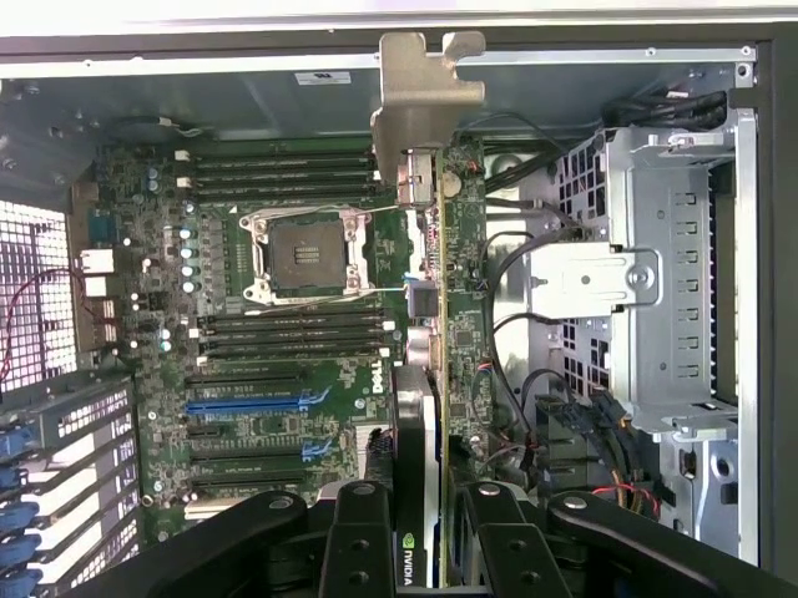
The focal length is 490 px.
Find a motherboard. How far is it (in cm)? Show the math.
Location: (281, 283)
Opposite edges: (116, 345), (482, 318)
Size in pixels = sqrt((482 - 116)**2 + (345 - 318)**2) = 367 px
True size ~ 28.9 cm
Distance from the camera = focal length * true size / size in pixels = 490 * 28.9 / 367 = 38.6 cm
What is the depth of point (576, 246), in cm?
31.5
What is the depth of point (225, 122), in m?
0.350
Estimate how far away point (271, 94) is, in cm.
29.5
